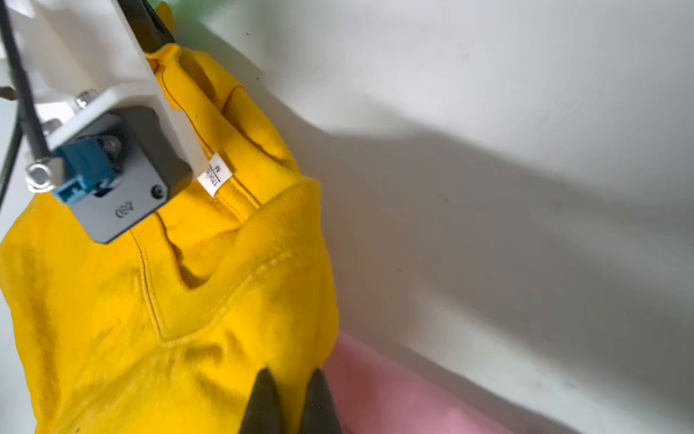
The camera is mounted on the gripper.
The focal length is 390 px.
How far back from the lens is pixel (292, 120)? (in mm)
174 mm or so.
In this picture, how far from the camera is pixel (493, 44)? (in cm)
Its depth is about 13.8 cm.
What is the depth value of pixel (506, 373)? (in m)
Maybe 0.140 m.
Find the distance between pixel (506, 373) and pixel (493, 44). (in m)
About 0.100 m apart.
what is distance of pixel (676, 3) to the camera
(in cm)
Close to 11.9 cm.
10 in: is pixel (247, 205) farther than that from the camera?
No
